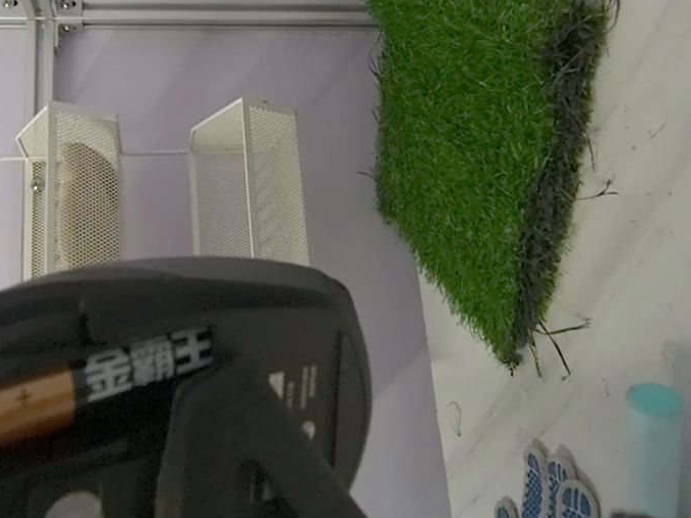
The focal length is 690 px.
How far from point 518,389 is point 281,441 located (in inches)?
18.26

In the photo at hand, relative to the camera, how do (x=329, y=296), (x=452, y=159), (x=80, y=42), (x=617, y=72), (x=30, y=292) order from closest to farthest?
(x=30, y=292)
(x=329, y=296)
(x=617, y=72)
(x=452, y=159)
(x=80, y=42)

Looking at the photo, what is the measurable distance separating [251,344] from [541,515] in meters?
0.460

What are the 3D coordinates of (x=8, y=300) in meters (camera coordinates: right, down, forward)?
(-0.053, 0.006, 0.104)

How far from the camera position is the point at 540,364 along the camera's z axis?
0.529m

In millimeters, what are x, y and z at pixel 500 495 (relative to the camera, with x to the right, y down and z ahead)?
(121, 175, 608)

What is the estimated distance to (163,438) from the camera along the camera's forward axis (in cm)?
12.0

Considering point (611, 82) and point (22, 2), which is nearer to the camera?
point (611, 82)

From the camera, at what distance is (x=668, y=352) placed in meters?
0.399

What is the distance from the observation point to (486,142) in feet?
1.701

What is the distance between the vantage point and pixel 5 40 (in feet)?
2.314

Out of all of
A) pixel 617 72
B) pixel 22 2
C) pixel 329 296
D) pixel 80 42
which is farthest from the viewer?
pixel 80 42

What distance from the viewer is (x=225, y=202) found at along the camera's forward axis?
2.243ft

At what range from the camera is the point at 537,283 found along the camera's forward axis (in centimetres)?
50.1

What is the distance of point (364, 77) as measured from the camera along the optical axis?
0.828 metres

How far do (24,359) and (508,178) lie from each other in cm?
42.3

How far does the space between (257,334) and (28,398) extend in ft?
0.134

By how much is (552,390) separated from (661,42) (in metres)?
0.237

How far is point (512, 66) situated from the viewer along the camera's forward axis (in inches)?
17.87

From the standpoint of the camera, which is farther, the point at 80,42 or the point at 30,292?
the point at 80,42

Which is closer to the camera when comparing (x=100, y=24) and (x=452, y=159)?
(x=452, y=159)

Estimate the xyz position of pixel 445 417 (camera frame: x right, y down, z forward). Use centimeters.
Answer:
(9.2, 13.8, 70.6)

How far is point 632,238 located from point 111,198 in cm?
41.9
